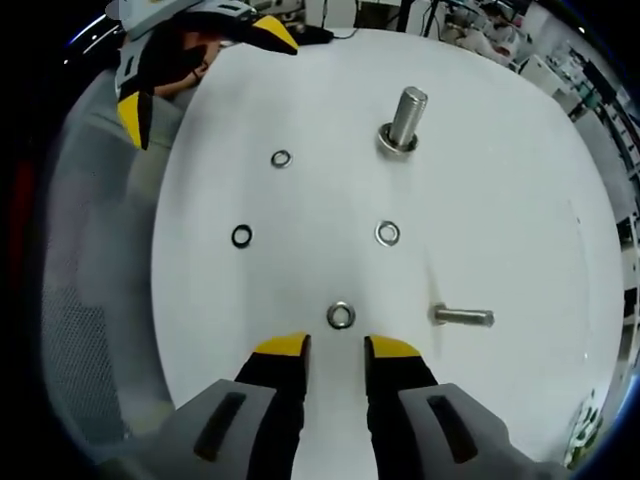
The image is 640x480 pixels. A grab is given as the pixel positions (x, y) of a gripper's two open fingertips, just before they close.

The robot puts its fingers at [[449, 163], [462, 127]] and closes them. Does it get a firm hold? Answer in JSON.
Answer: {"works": false, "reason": "misses"}

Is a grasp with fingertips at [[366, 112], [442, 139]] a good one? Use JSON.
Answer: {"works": true}

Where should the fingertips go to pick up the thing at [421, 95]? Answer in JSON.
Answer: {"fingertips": [[380, 114], [429, 134]]}

